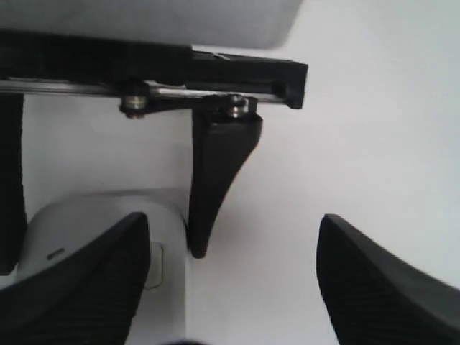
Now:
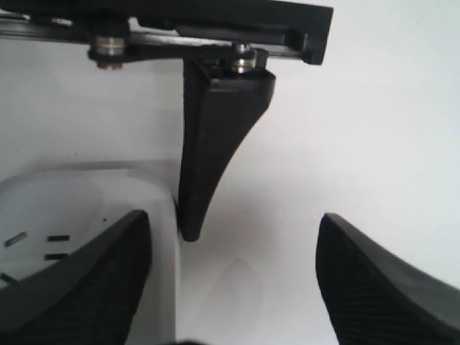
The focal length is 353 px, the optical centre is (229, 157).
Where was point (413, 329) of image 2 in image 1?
on the gripper
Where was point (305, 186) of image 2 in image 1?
[299, 209]
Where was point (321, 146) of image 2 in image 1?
[313, 174]
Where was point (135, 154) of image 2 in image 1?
[152, 183]
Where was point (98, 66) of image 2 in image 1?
[127, 116]
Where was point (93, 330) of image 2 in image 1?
on the gripper
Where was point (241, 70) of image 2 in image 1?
[235, 115]
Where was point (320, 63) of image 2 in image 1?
[300, 107]
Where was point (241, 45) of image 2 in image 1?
[235, 96]
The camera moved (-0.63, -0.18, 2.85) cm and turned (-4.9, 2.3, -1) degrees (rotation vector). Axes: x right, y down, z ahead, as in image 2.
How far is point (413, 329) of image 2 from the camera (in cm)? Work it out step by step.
Same point in image 1: it moves with the camera, so can't triangulate
Depth by eye ≈ 6.2 cm
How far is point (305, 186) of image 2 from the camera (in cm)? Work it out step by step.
Same point in image 1: (299, 209)
Lens distortion: small
With the camera's turn undone = (299, 209) rotated by (4.9, -2.3, 1) degrees = (283, 179)
Disparity in x = 283 - 305 = -22 px
Pixels from centre = 283 - 229 = 54 px
Depth = (focal length * move right - pixels from centre * move ahead) / disparity = (353 * (-0.63) - 54 * 2.85) / (-22) = (-222.39 - 153.9) / (-22) = -376.29 / (-22) = 17.1 cm
